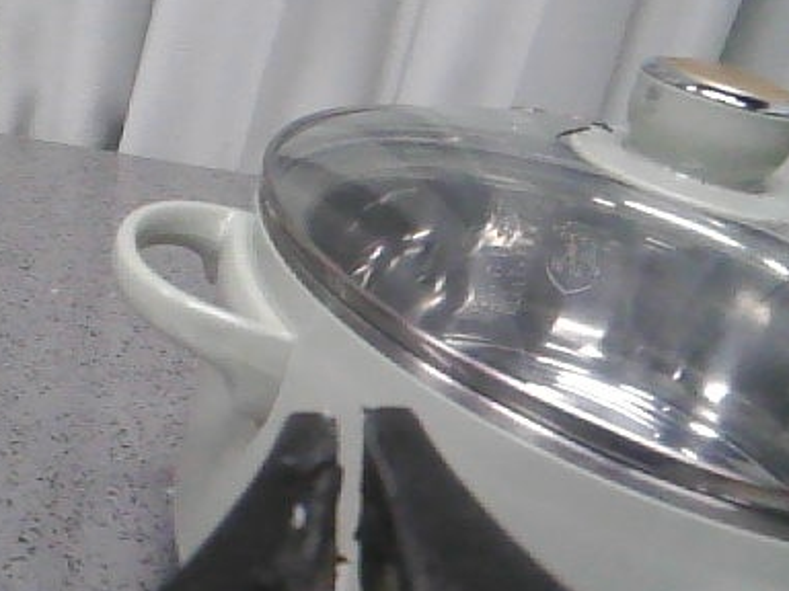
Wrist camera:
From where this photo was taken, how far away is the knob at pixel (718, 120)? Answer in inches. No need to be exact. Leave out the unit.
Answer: 10
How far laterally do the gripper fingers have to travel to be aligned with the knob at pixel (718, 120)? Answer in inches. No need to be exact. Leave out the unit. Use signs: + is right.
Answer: 4
